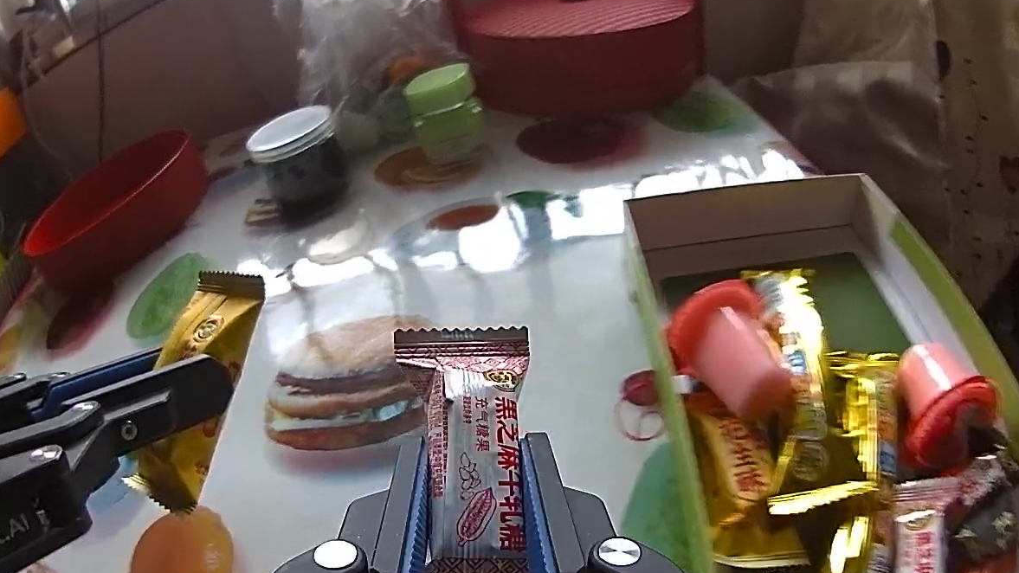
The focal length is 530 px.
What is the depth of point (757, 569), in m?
0.145
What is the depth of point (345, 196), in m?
0.389
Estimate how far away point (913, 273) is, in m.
0.191
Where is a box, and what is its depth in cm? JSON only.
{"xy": [838, 222], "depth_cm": 24.5}
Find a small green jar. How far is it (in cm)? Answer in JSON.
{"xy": [448, 116], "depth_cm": 36.5}
